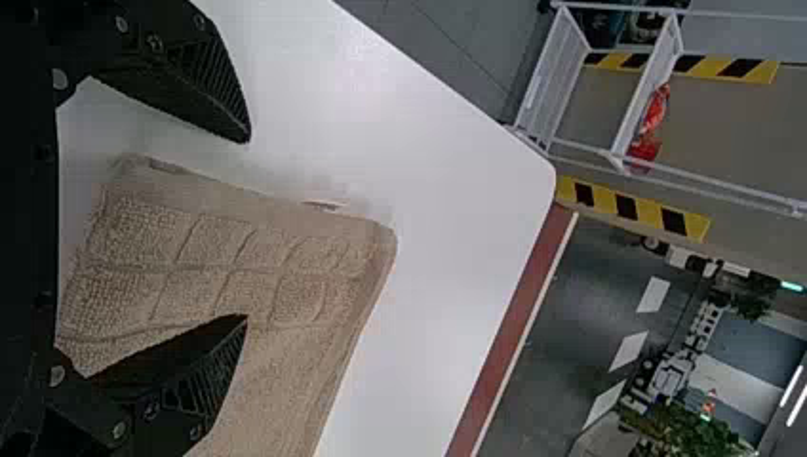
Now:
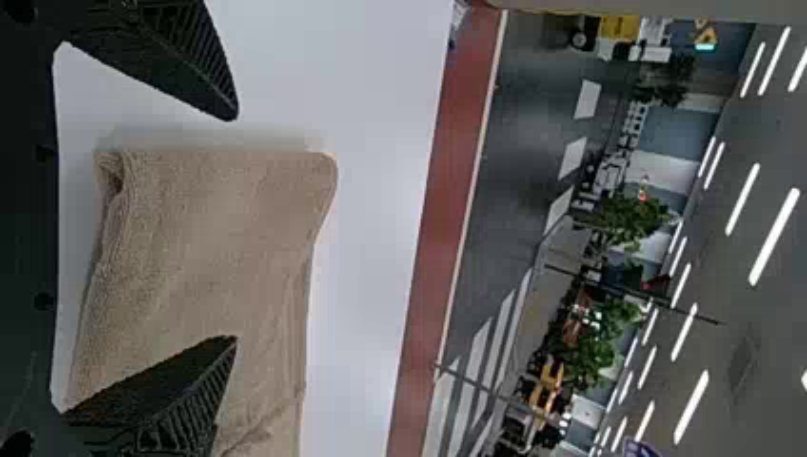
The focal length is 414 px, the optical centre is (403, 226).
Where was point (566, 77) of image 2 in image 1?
[633, 271]
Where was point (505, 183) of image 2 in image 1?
[547, 370]
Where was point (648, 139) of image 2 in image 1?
[719, 346]
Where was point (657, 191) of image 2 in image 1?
[726, 410]
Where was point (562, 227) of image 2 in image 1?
[605, 424]
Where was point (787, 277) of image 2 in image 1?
out of view
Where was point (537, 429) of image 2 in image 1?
out of view
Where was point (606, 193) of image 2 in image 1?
[662, 399]
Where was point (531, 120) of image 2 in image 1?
[588, 310]
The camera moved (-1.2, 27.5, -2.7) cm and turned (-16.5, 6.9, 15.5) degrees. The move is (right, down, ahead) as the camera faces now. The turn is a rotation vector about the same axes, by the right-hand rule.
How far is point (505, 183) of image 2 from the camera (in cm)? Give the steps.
Match in image 1: (547, 370)
Lens distortion: small
With the camera's turn undone = (547, 370) rotated by (16.5, -6.9, -15.5) degrees = (504, 211)
Parallax in y = 211 - 183 = 28 px
Pixels from centre = 211 - 226 = -15 px
Depth = (focal length * move down - pixels from centre * move ahead) / parallax = (414 * 27.5 - (-15) * (-2.7)) / 28 = (11385 - 40.5) / 28 = 11344.5 / 28 = 405.2 cm
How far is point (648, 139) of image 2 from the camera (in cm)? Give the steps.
Match in image 1: (719, 346)
Lens distortion: small
With the camera's turn undone = (719, 346) rotated by (16.5, -6.9, -15.5) degrees = (647, 147)
Parallax in y = 147 - 139 = 8 px, too small to triangulate
Depth ≈ 1224.5 cm
